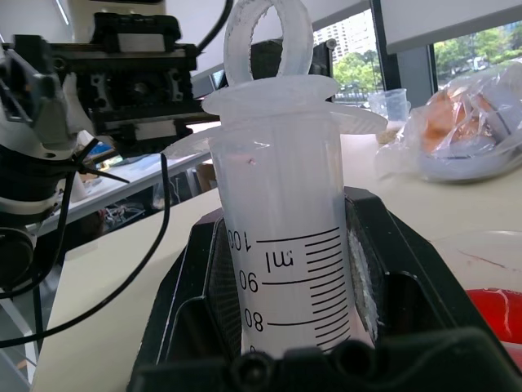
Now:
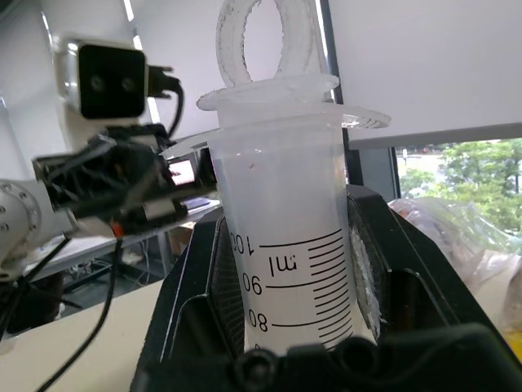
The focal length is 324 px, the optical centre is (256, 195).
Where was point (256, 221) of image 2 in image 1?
moved
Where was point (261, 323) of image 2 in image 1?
moved
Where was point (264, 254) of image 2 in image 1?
moved
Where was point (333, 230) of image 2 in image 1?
moved
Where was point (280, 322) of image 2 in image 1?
moved
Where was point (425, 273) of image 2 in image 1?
on the gripper
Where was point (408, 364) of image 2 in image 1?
on the gripper
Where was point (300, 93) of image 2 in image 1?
moved
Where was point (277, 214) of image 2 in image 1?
moved
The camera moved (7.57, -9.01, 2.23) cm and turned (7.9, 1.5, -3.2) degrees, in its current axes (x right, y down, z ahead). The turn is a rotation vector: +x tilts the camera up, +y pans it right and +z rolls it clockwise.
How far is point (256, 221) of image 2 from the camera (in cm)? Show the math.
In image 1: it moved, so can't triangulate
Depth by eye: about 7.8 cm
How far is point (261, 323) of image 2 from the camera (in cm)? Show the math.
In image 1: it moved, so can't triangulate
Depth by eye: about 8.5 cm
